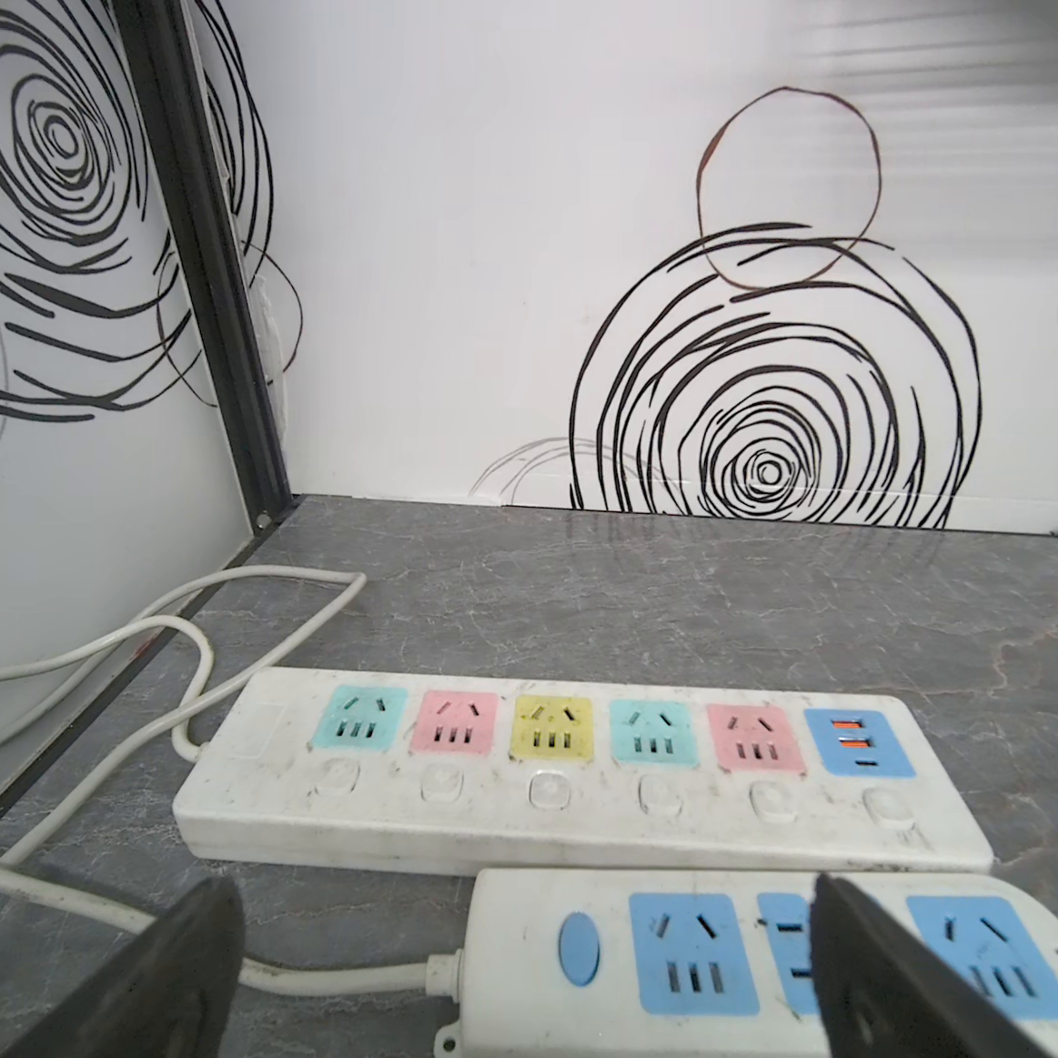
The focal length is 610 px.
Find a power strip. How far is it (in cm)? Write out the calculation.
Location: (444, 775)
Edges: (196, 763), (961, 798)
Size in the image = √((961 - 196)² + (798 - 763)²) = 766 px
Physical size ≈ 30.7 cm
Distance = focal length × physical size / size in the image = 610 × 30.7 / 766 = 24.4 cm
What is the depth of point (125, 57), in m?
0.395
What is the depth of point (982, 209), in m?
0.411
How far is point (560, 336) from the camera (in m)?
0.488
